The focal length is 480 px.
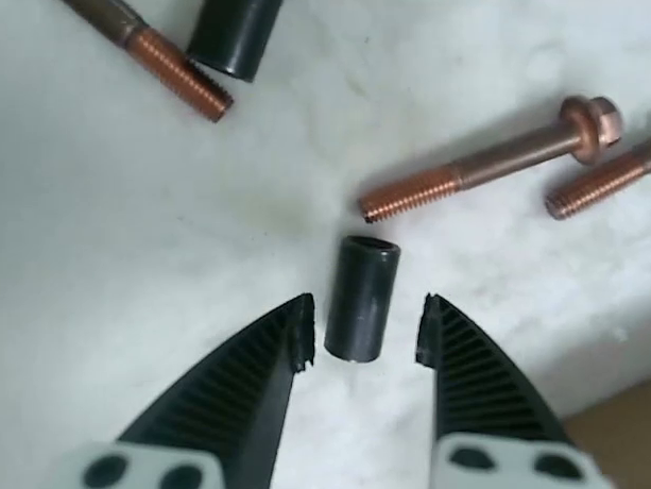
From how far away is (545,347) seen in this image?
0.549 feet

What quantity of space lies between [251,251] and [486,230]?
0.248ft

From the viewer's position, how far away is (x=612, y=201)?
15.6 centimetres

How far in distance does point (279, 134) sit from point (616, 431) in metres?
0.146

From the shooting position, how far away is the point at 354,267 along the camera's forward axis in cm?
14.0

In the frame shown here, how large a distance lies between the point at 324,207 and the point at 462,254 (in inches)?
1.90

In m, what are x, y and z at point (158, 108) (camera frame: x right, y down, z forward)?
(-0.046, -0.037, 0.134)

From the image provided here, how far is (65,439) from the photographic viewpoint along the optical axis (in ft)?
0.509

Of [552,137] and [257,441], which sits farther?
[552,137]

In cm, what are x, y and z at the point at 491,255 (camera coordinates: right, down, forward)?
(5.5, 0.4, 15.6)

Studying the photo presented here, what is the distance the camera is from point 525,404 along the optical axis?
0.289ft

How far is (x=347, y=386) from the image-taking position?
0.531 feet

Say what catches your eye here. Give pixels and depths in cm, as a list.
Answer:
- black sleeve (363, 269): 13.9 cm

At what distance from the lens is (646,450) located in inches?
5.77

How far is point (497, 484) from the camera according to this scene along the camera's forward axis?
2.70 inches

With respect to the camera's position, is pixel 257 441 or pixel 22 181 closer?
pixel 257 441

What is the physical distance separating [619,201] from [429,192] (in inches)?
2.75

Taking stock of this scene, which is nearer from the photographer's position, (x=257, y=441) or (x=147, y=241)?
(x=257, y=441)
